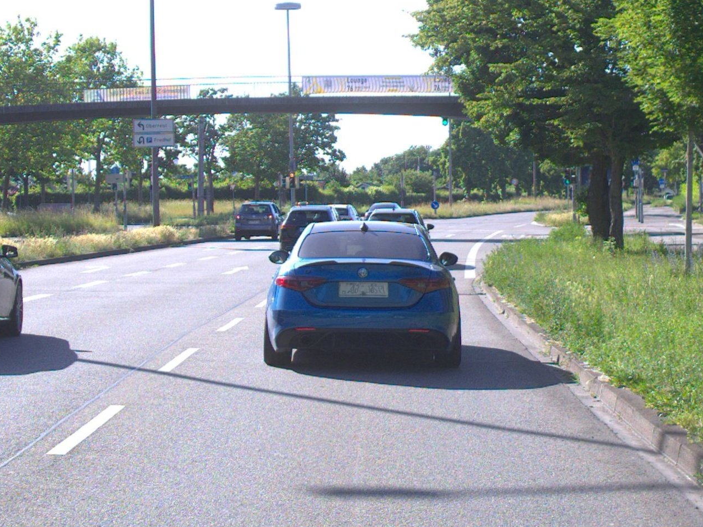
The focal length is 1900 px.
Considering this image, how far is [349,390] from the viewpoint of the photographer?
635 inches

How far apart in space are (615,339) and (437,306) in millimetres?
2319

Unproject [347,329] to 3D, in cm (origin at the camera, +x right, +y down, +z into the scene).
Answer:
(-3, 58, 1696)

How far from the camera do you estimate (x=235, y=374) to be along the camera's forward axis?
17643mm

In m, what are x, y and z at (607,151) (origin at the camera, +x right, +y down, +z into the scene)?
(7.12, -3.09, 52.98)

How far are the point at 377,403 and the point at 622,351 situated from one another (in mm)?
3014

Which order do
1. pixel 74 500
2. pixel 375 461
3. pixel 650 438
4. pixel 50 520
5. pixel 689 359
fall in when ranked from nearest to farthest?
pixel 50 520
pixel 74 500
pixel 375 461
pixel 650 438
pixel 689 359

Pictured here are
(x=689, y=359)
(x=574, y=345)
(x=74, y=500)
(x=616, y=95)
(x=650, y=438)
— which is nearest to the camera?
(x=74, y=500)

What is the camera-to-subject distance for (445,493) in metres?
10.5

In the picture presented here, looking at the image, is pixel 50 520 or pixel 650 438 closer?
pixel 50 520

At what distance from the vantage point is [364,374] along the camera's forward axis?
17.7 metres

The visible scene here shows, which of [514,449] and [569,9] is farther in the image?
[569,9]

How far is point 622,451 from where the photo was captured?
12.2 metres

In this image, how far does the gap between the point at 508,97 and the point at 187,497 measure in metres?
44.0

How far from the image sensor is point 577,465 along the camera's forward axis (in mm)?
11588

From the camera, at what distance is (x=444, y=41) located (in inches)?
1790

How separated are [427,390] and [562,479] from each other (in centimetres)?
529

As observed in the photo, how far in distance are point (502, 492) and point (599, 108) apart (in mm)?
35083

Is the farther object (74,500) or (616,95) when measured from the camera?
(616,95)

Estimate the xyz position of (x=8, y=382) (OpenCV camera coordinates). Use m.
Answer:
(-2.95, 1.02, 16.43)

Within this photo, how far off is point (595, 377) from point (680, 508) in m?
7.02

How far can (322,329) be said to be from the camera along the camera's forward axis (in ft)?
55.8

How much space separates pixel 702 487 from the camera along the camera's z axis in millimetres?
10763
